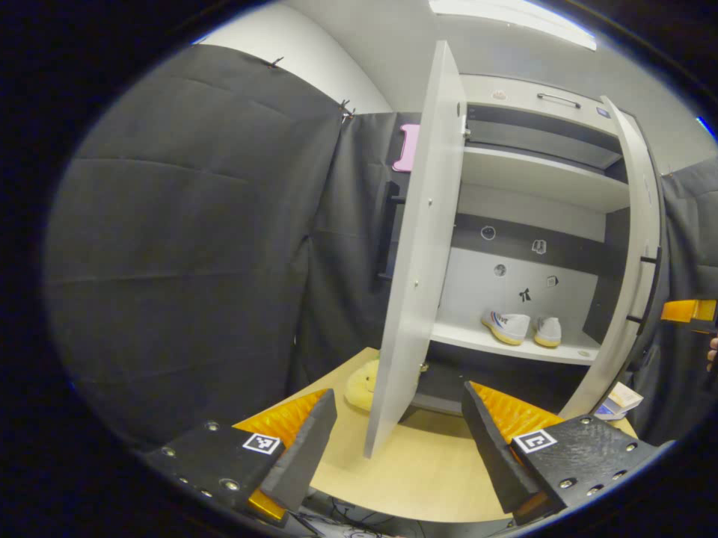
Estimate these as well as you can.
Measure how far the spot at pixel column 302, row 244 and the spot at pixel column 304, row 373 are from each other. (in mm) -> approx 862 millimeters
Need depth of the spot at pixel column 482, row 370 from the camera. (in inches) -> Its depth is about 27.2 inches.
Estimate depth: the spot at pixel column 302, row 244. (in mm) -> About 1158 millimeters.
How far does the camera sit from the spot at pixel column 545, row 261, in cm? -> It's roughly 59.3 centimeters from the lens.
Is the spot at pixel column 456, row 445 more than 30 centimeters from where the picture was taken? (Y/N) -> Y.
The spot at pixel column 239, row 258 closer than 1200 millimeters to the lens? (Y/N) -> Y.
